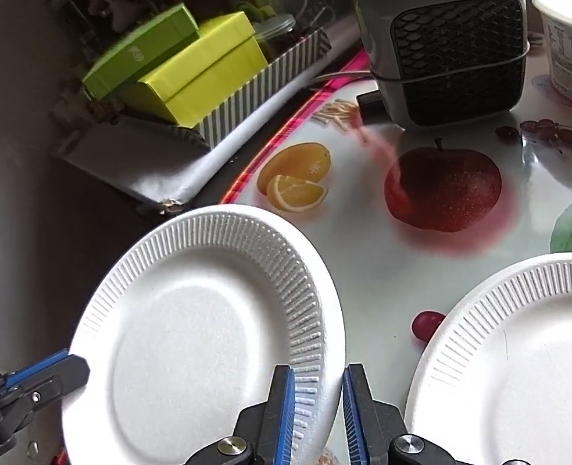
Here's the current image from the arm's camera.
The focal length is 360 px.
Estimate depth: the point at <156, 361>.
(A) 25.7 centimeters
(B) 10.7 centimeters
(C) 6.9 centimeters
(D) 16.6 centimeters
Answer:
D
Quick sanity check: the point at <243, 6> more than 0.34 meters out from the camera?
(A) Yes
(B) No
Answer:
A
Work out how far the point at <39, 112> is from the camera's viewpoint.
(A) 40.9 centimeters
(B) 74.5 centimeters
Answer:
B
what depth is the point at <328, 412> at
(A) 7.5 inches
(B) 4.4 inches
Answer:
B
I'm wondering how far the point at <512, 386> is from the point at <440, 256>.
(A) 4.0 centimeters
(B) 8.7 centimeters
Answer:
B
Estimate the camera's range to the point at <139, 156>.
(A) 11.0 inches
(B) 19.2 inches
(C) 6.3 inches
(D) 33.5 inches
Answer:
B
